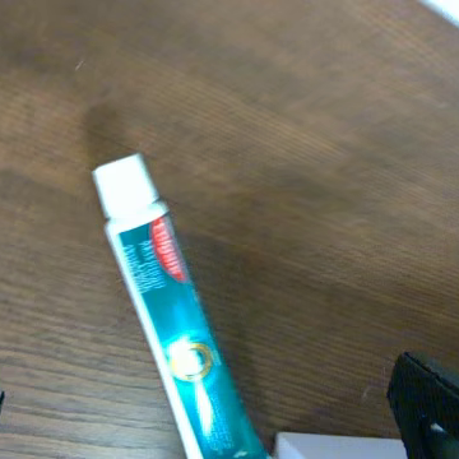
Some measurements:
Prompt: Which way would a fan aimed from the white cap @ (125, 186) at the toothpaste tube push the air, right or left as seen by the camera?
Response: right

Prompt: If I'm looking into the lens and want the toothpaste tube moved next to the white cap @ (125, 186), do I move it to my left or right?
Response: right

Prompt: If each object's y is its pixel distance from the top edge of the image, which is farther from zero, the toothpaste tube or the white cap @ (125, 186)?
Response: the toothpaste tube

